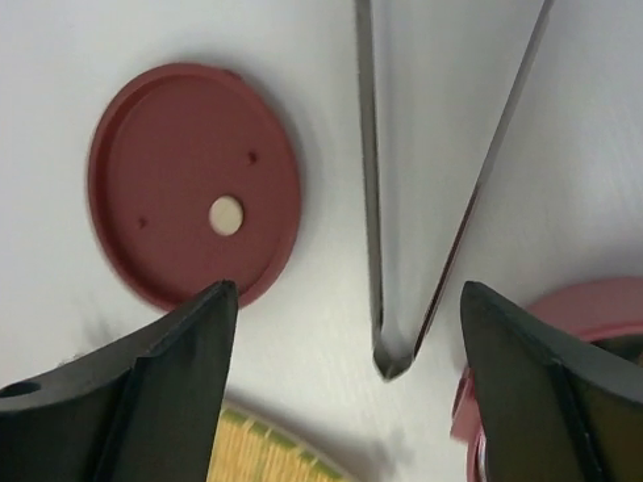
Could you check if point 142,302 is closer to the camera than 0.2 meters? No
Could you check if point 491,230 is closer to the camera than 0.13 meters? No
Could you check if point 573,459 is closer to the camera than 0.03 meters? No
